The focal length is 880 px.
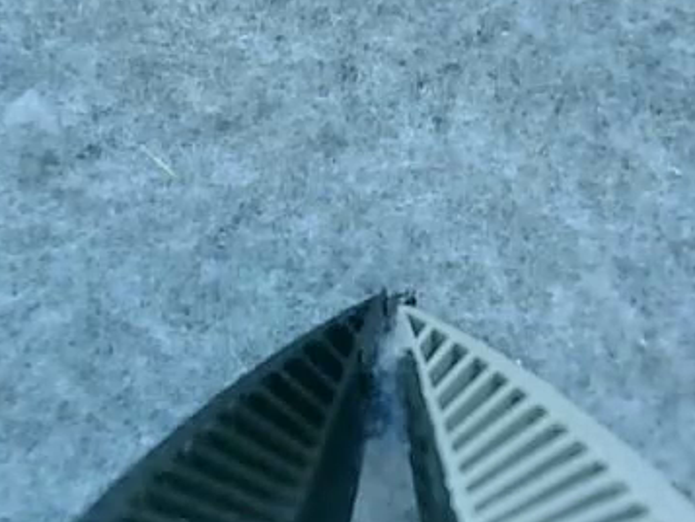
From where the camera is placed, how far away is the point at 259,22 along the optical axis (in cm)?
13.4

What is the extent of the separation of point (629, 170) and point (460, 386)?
43 mm

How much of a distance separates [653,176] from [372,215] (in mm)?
42

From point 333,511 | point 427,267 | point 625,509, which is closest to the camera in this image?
point 625,509

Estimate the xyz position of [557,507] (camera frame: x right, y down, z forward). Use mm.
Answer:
(21, 24, 87)

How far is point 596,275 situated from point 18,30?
0.10 m

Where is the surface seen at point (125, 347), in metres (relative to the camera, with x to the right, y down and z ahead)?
(-0.034, 0.013, 0.140)

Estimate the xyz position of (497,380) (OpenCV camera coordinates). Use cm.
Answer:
(1.8, 1.5, 10.7)

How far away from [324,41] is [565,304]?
2.11 inches

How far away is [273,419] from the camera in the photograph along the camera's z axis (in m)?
0.11

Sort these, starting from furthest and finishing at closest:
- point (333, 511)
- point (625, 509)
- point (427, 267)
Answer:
1. point (427, 267)
2. point (333, 511)
3. point (625, 509)

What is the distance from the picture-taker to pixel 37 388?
14.2cm

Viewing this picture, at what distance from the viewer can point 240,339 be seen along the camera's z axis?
5.37 inches

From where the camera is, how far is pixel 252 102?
0.14 meters

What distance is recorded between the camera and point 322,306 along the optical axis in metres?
0.13

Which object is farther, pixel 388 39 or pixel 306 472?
pixel 388 39

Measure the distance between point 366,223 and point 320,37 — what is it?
0.03 m

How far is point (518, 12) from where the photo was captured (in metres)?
0.13

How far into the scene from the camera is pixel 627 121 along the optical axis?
12.5cm

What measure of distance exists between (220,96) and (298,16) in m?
0.02

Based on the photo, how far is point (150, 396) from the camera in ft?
0.46

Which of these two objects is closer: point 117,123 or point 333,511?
point 333,511

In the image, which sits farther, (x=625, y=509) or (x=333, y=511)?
(x=333, y=511)
